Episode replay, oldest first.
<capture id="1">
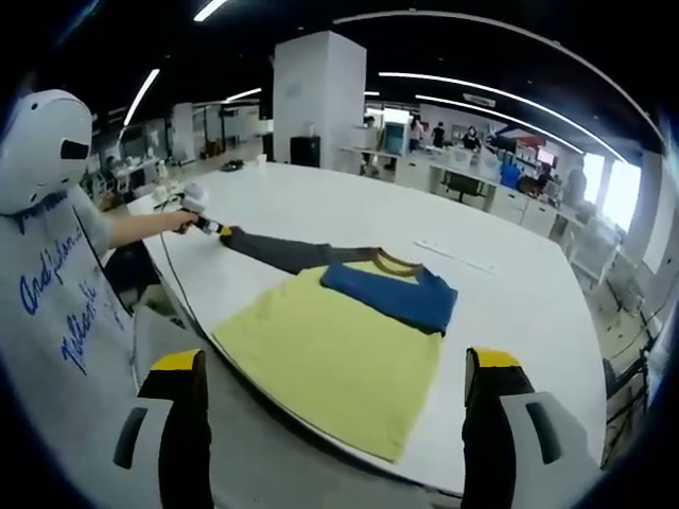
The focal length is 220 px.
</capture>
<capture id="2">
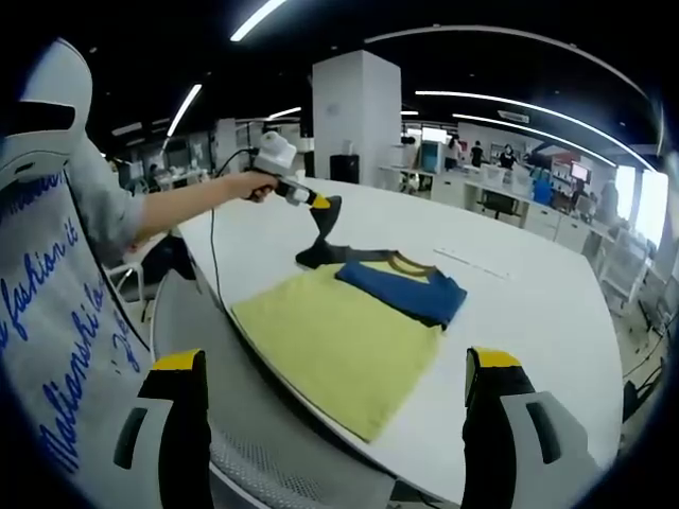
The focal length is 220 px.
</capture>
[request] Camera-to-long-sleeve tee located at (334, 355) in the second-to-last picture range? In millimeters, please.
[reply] 341 millimeters.
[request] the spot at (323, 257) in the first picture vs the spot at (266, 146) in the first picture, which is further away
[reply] The spot at (266, 146) in the first picture.
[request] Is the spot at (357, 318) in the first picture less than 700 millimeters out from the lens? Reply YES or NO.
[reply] YES.
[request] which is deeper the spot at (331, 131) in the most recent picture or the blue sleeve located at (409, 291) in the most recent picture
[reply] The spot at (331, 131) in the most recent picture.
